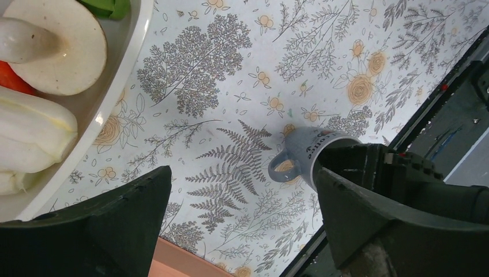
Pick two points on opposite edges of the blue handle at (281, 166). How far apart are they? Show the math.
Actual size: about 3.8 cm
Opposite edges: (273, 158), (293, 178)
Apparent size = sqrt((293 - 273)^2 + (178 - 158)^2) = 28 px
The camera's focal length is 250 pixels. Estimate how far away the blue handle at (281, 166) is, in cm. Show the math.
Distance = focal length * actual size / apparent size = 250 * 3.8 / 28 = 33.9 cm
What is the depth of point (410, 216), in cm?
7.7
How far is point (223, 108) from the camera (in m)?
0.292
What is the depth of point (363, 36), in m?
0.319
